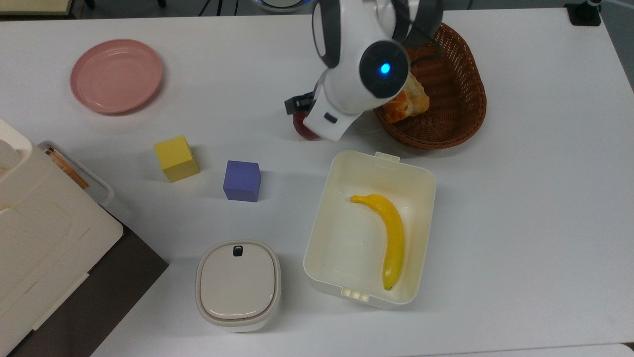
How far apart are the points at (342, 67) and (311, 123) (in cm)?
12.7
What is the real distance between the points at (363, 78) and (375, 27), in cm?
7.0
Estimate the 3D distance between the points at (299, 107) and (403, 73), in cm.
25.6
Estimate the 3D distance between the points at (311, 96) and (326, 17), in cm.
20.3
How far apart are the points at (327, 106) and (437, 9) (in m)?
0.207
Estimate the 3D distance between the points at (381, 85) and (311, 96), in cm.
23.4
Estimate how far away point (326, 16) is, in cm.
58.3
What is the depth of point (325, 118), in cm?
68.8
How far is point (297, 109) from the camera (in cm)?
77.9
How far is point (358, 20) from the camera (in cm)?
56.5
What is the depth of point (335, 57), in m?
0.594
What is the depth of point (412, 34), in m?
0.615
